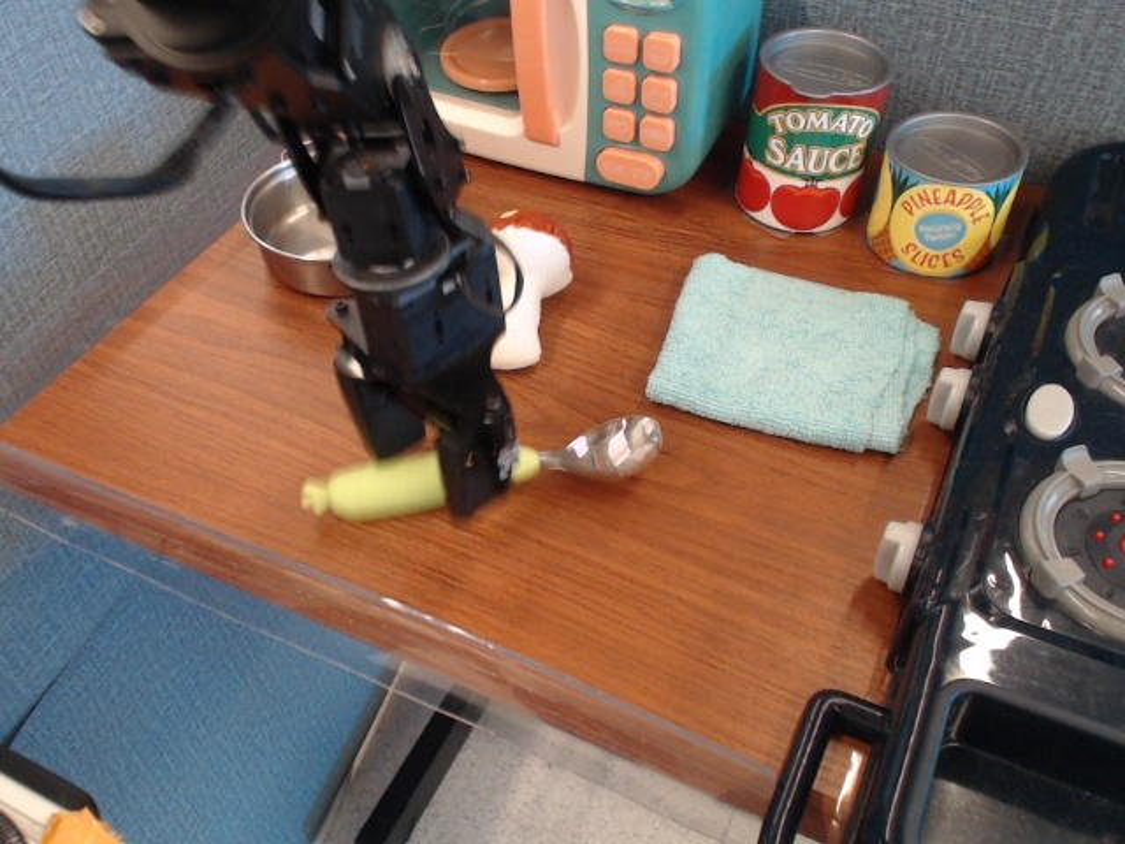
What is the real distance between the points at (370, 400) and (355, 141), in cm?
11.3
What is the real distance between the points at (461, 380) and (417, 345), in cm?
2.0
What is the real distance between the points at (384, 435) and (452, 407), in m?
0.058
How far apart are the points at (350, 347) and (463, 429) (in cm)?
7.6
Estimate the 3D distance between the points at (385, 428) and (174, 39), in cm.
21.4
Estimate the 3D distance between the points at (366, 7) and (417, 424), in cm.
19.0
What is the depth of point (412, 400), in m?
0.412
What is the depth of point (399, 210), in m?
0.349
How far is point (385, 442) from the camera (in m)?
0.447
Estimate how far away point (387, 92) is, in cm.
32.5
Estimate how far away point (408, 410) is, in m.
0.449
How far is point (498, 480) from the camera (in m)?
0.417
